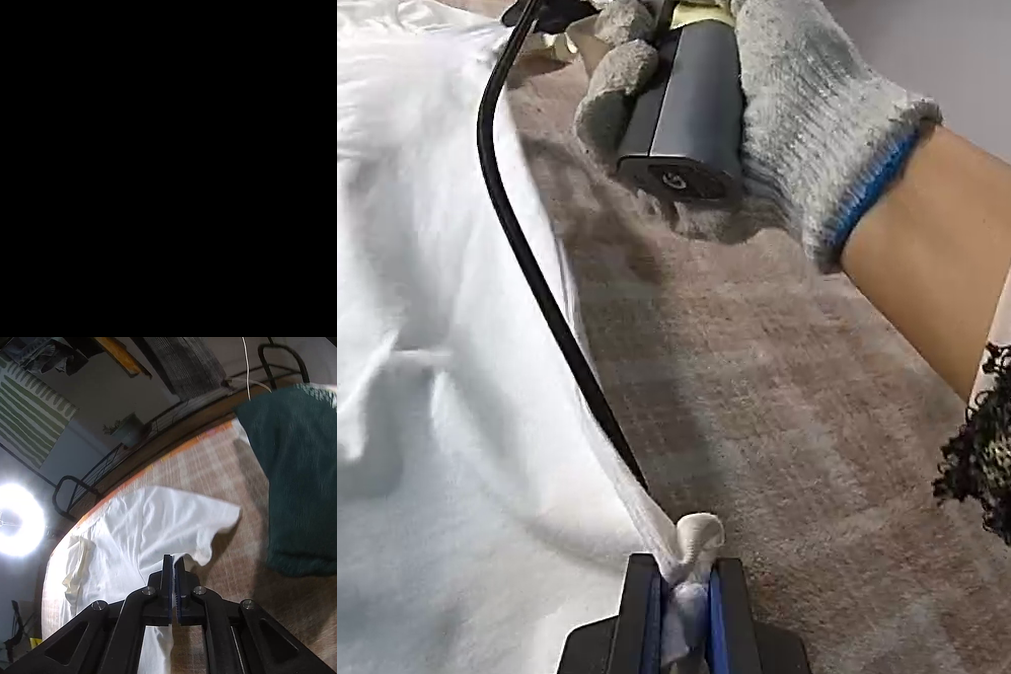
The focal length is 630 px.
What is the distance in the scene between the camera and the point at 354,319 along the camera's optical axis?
0.588 feet

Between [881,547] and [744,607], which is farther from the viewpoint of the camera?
[881,547]

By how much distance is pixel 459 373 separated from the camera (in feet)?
0.597

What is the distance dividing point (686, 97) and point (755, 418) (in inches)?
4.72

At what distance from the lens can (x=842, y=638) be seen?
0.584 ft

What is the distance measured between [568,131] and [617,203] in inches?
2.68

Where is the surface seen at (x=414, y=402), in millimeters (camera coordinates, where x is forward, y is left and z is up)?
(171, 76, -17)

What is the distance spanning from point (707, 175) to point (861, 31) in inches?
51.78

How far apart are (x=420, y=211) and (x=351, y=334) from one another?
0.072 m

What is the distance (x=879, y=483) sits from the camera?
235 millimetres

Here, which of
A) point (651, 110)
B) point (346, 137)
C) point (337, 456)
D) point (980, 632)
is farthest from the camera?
point (346, 137)

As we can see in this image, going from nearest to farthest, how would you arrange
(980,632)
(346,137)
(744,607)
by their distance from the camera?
(744,607) < (980,632) < (346,137)

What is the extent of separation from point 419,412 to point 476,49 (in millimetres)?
269

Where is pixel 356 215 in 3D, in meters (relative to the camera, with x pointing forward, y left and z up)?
(0.210, 0.118, 0.048)

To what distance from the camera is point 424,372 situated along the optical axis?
177 mm

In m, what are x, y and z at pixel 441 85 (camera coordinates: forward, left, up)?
(0.301, 0.123, 0.138)

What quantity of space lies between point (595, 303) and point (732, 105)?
0.099 metres

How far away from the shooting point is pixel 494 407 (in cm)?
17.8

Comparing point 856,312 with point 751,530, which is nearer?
point 751,530

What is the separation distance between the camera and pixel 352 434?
0.505 ft

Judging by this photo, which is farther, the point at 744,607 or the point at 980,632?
the point at 980,632

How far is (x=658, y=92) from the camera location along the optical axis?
18.0 centimetres

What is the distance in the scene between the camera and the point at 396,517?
14.8 centimetres
